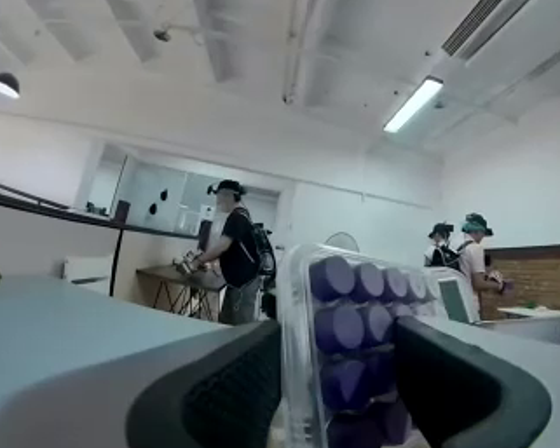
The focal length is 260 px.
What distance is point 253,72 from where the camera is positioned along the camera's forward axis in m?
3.737

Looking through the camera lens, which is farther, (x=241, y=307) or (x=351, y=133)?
(x=351, y=133)

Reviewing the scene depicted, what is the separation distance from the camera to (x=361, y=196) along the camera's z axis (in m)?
4.022

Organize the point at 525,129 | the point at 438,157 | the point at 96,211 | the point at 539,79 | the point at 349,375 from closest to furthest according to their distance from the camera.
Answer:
1. the point at 349,375
2. the point at 539,79
3. the point at 525,129
4. the point at 438,157
5. the point at 96,211

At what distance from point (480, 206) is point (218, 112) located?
4275 mm

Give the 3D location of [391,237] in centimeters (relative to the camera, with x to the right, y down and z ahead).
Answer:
(177.8, 25.4, 397.9)

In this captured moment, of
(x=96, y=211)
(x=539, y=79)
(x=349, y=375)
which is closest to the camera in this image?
(x=349, y=375)

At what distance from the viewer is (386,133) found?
13.378ft

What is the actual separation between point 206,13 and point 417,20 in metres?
2.493

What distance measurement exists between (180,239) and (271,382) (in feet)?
8.910

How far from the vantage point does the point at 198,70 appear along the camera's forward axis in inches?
156.09

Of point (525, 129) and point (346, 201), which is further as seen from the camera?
point (346, 201)

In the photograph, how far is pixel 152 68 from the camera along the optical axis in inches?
155.78

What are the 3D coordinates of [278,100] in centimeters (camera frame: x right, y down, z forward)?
(-8.0, -204.6, 409.6)

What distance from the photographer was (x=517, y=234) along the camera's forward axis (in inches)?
91.73

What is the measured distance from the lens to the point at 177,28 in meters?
2.374

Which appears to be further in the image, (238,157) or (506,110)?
(238,157)

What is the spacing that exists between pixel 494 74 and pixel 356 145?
2369 mm

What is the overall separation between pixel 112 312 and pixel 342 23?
3.170 metres

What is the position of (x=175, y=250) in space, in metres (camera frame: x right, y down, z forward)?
(-0.990, 0.255, 2.502)

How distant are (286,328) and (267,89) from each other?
15.038 feet

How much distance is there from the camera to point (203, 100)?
4080 mm

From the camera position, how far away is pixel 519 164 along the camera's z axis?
2.361m
